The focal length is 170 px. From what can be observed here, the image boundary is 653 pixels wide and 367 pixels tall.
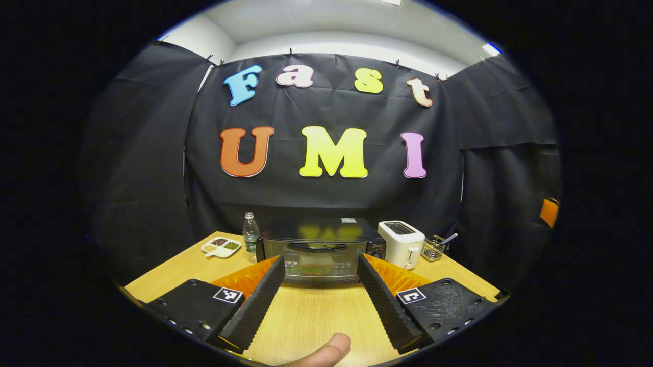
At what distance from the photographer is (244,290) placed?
7.3 cm

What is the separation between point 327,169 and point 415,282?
689mm

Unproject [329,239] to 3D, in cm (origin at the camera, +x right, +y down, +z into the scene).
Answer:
(1.3, 13.6, 35.5)

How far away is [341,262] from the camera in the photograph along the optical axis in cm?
35.6

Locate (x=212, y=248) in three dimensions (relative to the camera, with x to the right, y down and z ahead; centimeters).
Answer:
(-43.1, 27.3, 47.9)

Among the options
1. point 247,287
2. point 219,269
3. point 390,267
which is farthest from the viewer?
point 219,269

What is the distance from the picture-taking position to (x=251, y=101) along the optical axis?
0.702 m

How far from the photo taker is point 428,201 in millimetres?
747

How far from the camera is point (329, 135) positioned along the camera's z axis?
2.504 feet

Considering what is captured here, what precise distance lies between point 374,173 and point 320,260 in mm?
538

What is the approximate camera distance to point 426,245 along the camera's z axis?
488 mm

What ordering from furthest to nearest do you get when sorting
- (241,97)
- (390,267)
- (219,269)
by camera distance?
(241,97), (219,269), (390,267)

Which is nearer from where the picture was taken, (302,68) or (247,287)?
(247,287)

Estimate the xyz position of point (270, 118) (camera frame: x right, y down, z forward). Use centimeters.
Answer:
(-27.1, -39.3, 72.6)

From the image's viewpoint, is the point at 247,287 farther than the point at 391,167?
No

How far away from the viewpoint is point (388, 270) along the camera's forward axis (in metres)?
0.101

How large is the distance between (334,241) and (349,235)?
0.187ft

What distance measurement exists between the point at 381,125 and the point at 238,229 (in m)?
0.967

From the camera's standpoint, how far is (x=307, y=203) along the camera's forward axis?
731mm

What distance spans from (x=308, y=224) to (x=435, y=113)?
96.7cm

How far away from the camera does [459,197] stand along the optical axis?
0.727 m

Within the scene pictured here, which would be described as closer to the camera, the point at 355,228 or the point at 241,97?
the point at 355,228

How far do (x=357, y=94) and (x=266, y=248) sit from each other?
3.012ft
